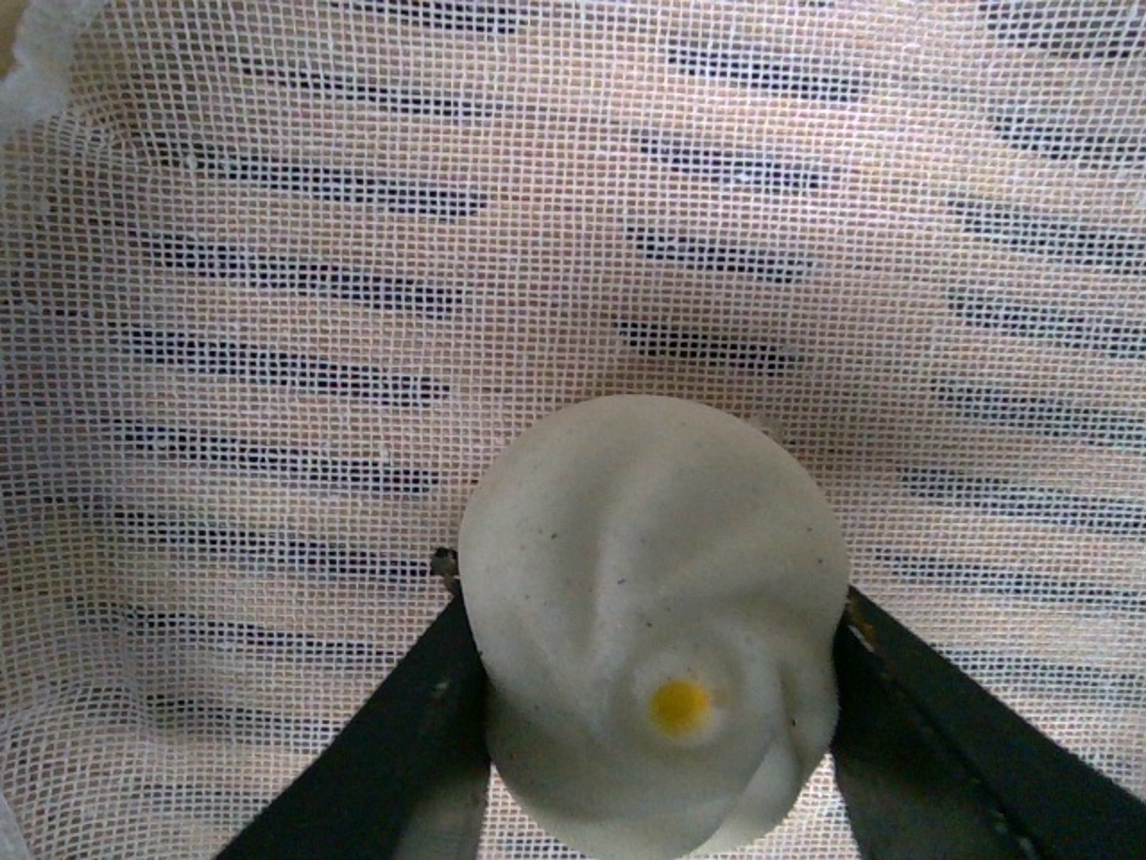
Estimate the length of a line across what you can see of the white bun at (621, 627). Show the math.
Physical span ≈ 4.0 cm
Edge pixels: (471, 627), (835, 627)
Apparent span = 835 − 471 = 364 px
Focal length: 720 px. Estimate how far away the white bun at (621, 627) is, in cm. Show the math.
Depth = focal length × physical span / apparent span = 720 × 4.0 / 364 = 7.9 cm
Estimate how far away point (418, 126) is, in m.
0.100
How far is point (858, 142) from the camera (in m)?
0.105
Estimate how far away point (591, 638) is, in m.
0.073
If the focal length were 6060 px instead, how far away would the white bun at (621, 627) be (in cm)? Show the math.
Depth = focal length × physical span / apparent span = 6060 × 4.0 / 364 = 66.6 cm
